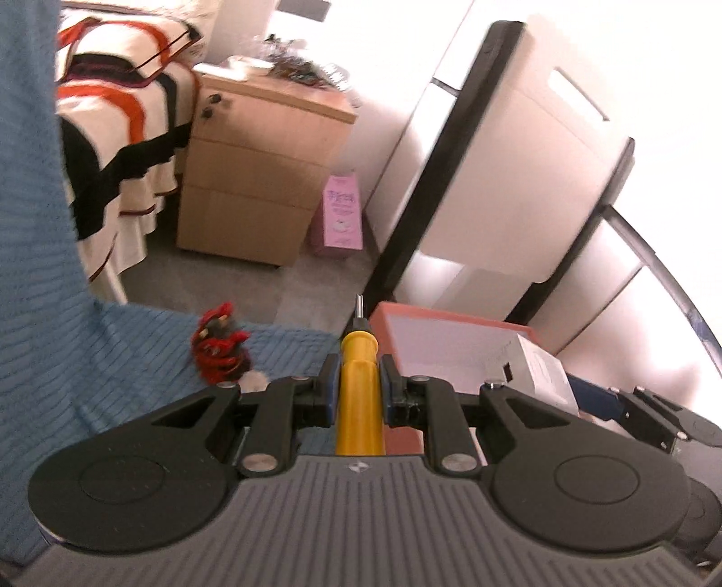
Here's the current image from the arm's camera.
- camera to the yellow-handled screwdriver distance pls
- Depth: 4.7 inches.
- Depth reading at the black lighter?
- I can't spot any black lighter.
- Checking: how far is the surface at x=607, y=181 from my camera right now?
- Somewhere near 16.6 inches.
- Find the red toy. Give the pixel, then the depth in inches.
- x=221, y=343, 12.9 inches
